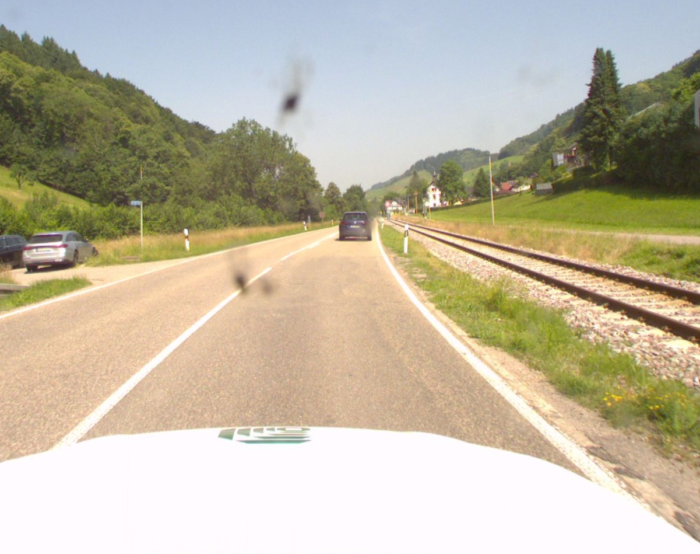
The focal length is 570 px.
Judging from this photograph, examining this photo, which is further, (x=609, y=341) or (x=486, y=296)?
(x=486, y=296)

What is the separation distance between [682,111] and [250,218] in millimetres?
48237

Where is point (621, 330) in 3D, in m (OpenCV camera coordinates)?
(3.42, 0.64, 8.25)

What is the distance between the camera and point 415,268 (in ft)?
53.6

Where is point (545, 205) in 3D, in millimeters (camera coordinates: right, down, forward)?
(23087, -8899, 73910)

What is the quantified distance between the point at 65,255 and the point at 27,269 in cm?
148

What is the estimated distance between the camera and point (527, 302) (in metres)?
9.19

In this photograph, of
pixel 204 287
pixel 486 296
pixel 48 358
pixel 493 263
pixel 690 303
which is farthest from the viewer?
pixel 493 263

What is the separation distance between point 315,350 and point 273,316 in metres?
2.30

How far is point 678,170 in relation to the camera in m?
60.0

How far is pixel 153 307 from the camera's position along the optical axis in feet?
31.6

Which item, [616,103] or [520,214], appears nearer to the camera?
[520,214]

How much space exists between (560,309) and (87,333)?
6.88 m

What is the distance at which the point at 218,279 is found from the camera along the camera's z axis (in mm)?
14252

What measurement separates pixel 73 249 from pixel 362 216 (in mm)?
15802

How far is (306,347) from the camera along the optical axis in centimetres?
694

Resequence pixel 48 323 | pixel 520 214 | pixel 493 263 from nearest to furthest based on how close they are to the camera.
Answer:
pixel 48 323 → pixel 493 263 → pixel 520 214

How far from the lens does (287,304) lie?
1016cm

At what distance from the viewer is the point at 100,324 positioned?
807 centimetres

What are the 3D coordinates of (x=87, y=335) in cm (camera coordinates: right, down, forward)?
(-356, 80, 725)

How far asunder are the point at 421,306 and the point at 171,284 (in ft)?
20.4

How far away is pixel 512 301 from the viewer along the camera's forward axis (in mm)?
9342

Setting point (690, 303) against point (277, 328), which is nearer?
point (277, 328)
